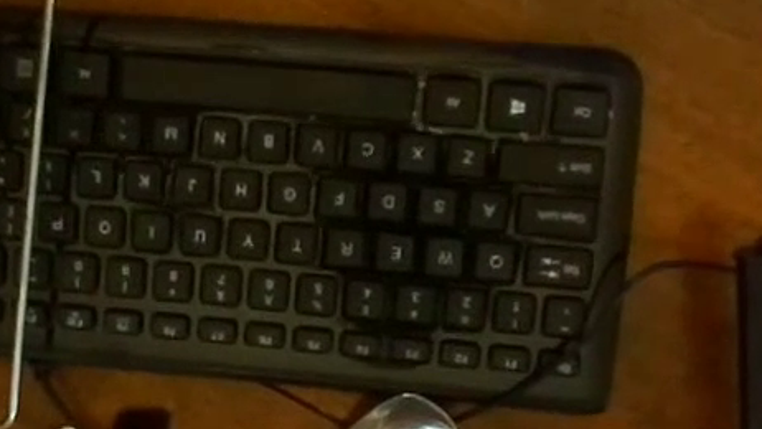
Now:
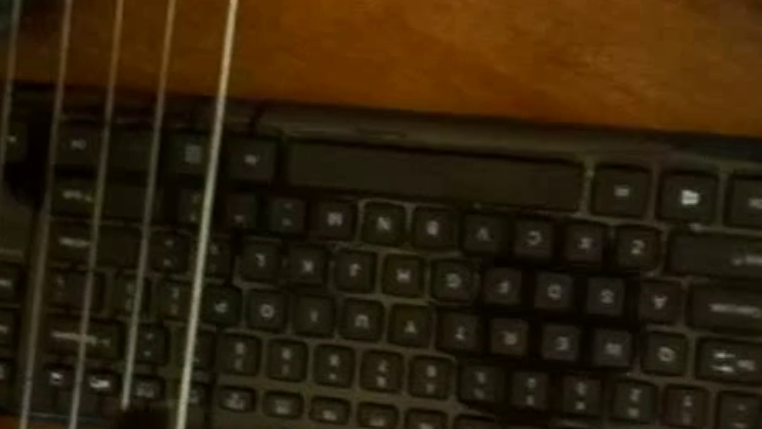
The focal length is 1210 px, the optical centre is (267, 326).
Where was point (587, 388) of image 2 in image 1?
[422, 296]
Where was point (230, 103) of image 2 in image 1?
[59, 14]
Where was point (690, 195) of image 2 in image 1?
[518, 105]
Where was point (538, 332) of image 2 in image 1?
[373, 243]
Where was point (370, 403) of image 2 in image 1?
[210, 317]
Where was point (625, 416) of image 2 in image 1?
[457, 323]
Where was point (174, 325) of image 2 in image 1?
[10, 244]
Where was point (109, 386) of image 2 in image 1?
out of view
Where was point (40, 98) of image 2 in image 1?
out of view
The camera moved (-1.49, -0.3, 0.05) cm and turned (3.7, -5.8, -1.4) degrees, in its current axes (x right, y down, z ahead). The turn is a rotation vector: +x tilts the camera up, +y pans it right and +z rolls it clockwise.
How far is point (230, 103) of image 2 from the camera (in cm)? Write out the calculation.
In image 1: (59, 14)
Lens distortion: small
Corrected for the turn = (59, 14) rotated by (-3.7, 5.8, 1.4) degrees = (192, 96)
Parallax in x = 192 - 230 = -38 px
Pixels from centre = 192 - 267 = -75 px
Depth = (focal length * move right - pixels from centre * move ahead) / parallax = (1210 * (-1.49) - (-75) * 0.05) / (-38) = (-1802.9 - (-3.75)) / (-38) = -1799.15 / (-38) = 47.3 cm
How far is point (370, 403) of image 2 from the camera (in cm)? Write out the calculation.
In image 1: (210, 317)
Lens distortion: small
Corrected for the turn = (210, 317) rotated by (-3.7, 5.8, 1.4) degrees = (332, 395)
Parallax in x = 332 - 370 = -38 px
Pixels from centre = 332 - 267 = 65 px
Depth = (focal length * move right - pixels from centre * move ahead) / parallax = (1210 * (-1.49) - 65 * 0.05) / (-38) = (-1802.9 - 3.25) / (-38) = -1806.15 / (-38) = 47.5 cm
